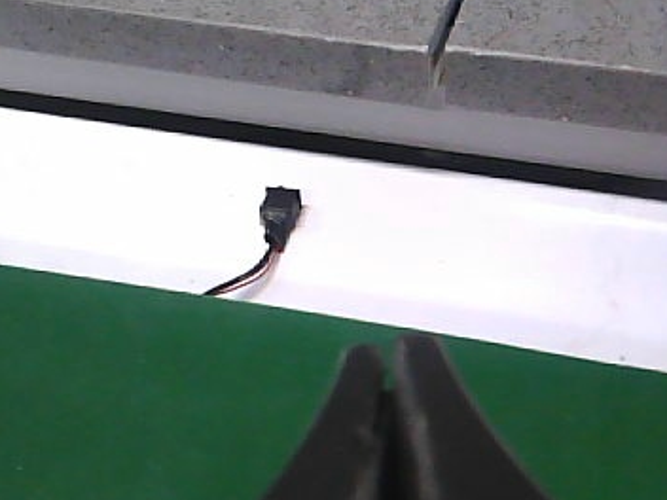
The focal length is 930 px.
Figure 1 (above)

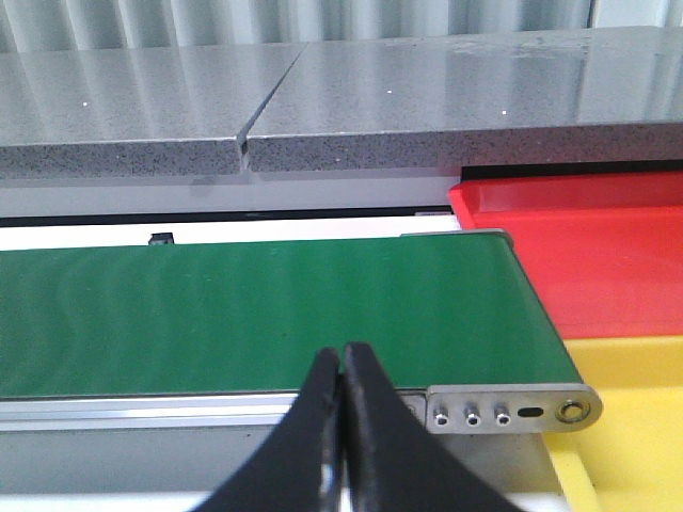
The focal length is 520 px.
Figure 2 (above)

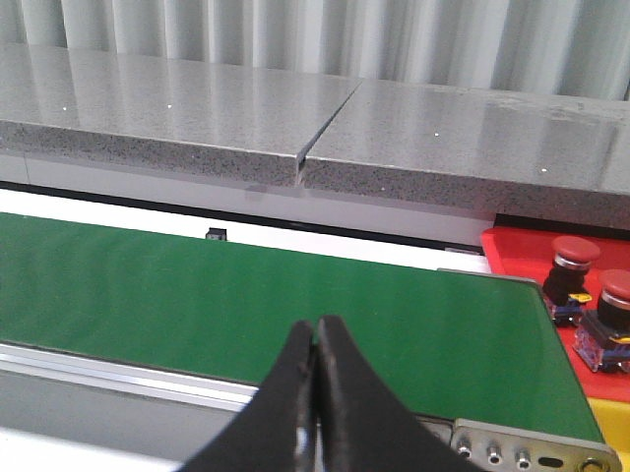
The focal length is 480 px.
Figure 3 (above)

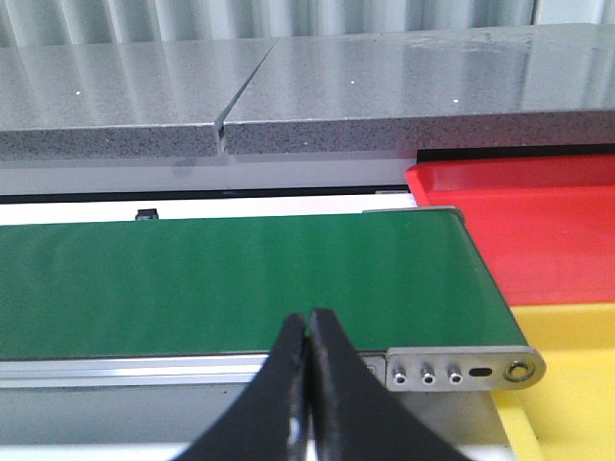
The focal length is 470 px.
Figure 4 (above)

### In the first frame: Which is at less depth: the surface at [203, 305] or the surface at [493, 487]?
the surface at [493, 487]

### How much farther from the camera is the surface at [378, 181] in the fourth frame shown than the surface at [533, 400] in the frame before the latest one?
30.1 centimeters

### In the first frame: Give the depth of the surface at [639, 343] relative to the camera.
46.4 centimeters

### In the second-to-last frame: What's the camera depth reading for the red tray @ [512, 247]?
53.5 centimeters

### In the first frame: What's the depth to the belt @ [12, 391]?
39.0 centimeters

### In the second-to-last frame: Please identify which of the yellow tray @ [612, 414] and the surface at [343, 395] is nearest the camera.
the surface at [343, 395]

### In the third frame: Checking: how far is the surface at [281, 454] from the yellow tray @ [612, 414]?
33.1 centimeters

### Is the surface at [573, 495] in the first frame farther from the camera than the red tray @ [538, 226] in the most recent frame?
no

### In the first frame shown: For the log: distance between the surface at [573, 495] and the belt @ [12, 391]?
22.2 centimeters

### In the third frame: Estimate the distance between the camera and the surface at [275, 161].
53.9 centimeters

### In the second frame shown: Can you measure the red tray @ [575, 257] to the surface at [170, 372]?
36.6 centimeters

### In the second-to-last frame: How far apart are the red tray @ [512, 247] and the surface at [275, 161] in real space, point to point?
27.8 centimeters

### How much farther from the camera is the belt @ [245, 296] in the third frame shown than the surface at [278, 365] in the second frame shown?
6.3 centimeters

